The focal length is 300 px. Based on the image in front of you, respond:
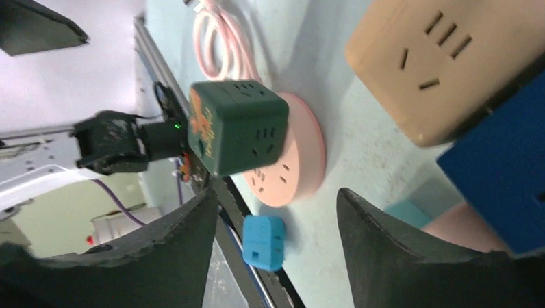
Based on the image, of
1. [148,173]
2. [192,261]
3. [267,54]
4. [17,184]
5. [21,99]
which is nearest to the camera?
[192,261]

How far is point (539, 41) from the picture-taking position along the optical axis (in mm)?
75

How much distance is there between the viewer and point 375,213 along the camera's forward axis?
0.340ft

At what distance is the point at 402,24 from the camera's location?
0.336 ft

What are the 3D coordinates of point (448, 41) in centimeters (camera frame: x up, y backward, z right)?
(3.5, -9.1, 5.5)

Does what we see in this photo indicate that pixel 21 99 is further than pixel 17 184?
Yes

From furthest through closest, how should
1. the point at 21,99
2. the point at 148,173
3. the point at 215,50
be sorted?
1. the point at 148,173
2. the point at 21,99
3. the point at 215,50

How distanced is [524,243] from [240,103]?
0.159m

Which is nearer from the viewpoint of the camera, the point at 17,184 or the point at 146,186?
the point at 17,184

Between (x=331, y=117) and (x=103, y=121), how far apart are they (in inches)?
13.55

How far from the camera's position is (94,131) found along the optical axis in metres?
0.413

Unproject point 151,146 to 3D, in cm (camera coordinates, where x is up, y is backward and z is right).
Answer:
(1.1, -45.2, -18.4)

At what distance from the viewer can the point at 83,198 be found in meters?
1.045

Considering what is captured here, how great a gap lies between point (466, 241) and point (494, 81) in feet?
0.211

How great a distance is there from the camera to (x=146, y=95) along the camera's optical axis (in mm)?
664

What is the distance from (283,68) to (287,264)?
0.682 feet

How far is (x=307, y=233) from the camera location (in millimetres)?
283

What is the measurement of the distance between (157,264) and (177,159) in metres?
0.526

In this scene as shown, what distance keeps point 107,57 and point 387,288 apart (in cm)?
74.9

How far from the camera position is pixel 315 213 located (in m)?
0.267

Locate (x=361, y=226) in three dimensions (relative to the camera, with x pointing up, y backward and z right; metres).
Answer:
(-0.026, -0.103, 0.031)

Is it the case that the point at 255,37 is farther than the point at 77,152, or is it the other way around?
the point at 77,152

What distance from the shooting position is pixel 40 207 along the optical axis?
96.7cm
